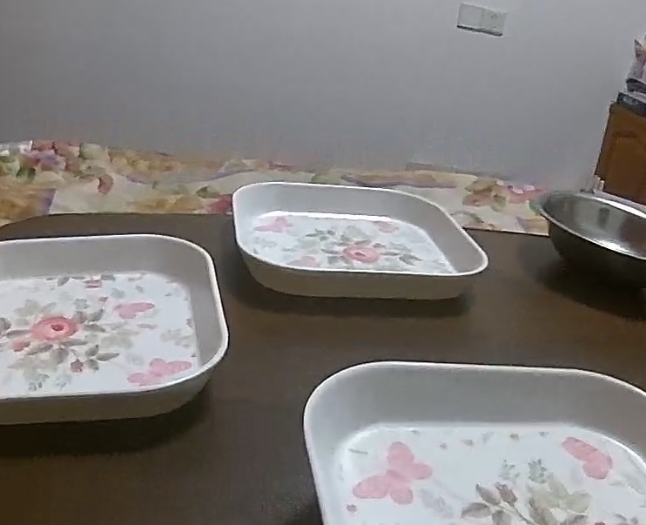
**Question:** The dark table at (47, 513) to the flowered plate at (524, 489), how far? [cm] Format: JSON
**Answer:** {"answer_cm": 16.2}

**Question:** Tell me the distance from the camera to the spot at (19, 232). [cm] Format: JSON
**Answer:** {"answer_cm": 41.8}

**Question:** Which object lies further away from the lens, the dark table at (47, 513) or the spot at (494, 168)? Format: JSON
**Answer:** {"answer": "spot at (494, 168)"}

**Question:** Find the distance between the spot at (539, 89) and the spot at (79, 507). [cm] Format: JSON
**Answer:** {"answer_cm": 237.3}

